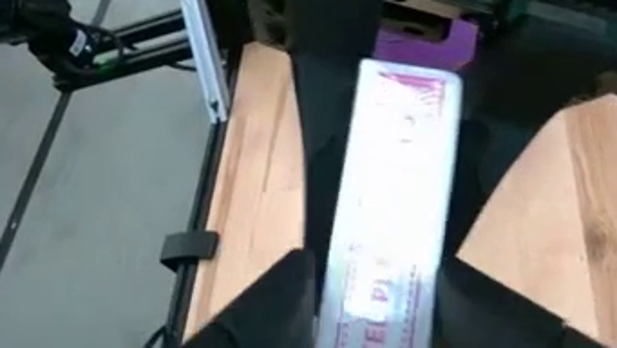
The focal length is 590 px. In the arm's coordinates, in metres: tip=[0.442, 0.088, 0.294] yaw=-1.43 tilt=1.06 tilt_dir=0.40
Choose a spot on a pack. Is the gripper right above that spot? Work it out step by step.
Pack: pixel (379, 227)
Spot straight below the gripper: (373, 274)
Gap right in the image ≈ 0.005 m
Gap up in the image ≈ 0.003 m
Image right, in the arm's axes = (cos(yaw), sin(yaw)) = (cos(-1.43), sin(-1.43)) = (0.140, -0.990)
Image up, in the arm's axes = (-sin(yaw), cos(yaw)) = (0.990, 0.140)
Move = gap right * image right + gap up * image up = 0.005 * (0.140, -0.990) + 0.003 * (0.990, 0.140) = (0.004, -0.005) m
Goal = tip + move = (0.442, 0.088) + (0.004, -0.005) = (0.446, 0.083) m
Distance to move = sqrt(0.004^2 + (-0.005)^2) = 0.006 m
Lined up (within 0.02 m)? 0.006 < 0.02, so yes
